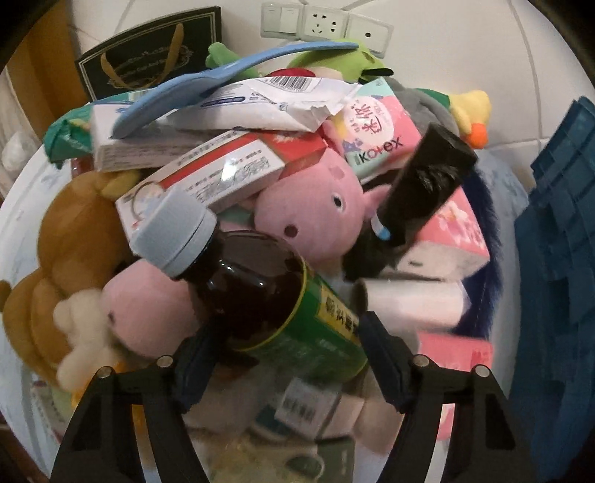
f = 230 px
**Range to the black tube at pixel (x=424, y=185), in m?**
Estimated at 0.110 m.

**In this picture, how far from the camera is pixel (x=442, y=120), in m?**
I'd say 0.185 m.

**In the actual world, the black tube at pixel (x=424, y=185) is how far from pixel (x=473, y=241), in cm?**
They're about 9.8 cm apart.

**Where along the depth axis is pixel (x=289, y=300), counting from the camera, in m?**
Estimated at 0.084 m.

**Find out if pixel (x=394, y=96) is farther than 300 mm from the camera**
no

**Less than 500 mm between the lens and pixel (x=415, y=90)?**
yes

